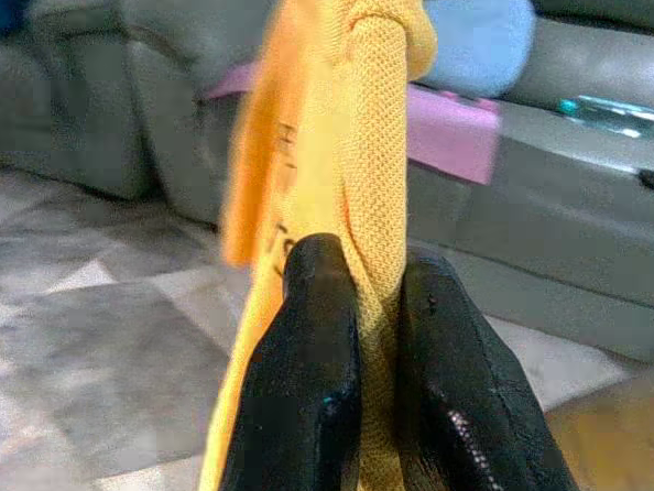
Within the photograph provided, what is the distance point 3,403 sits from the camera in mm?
805

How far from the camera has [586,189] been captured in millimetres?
818

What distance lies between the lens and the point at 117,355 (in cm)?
89.4

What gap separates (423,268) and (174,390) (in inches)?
34.85

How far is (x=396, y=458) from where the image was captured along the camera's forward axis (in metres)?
0.073

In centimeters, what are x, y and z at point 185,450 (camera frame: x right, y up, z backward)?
(-24.8, -35.9, -78.3)

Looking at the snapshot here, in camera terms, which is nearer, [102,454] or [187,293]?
[102,454]

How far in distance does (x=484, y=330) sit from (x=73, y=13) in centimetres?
107.9

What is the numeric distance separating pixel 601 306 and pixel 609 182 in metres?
0.271

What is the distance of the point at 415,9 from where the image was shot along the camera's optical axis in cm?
8.2

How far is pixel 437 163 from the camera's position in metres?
0.792

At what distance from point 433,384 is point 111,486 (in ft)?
2.786

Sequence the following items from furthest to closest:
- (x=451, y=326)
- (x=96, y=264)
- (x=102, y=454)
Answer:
1. (x=96, y=264)
2. (x=102, y=454)
3. (x=451, y=326)

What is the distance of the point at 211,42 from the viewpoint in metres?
0.859

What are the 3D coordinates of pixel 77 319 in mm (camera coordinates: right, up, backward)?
(-525, -156, -940)

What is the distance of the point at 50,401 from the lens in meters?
0.817

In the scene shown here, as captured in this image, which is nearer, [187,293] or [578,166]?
[578,166]

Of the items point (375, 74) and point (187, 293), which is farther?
point (187, 293)

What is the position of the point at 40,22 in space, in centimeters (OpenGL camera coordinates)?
(-58.2, 45.3, -89.7)

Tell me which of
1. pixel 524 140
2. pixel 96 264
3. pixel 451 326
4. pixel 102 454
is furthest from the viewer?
pixel 96 264

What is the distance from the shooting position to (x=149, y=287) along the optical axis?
1029 millimetres

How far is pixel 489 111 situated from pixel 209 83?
606 millimetres

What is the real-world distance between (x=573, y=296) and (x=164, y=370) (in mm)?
856
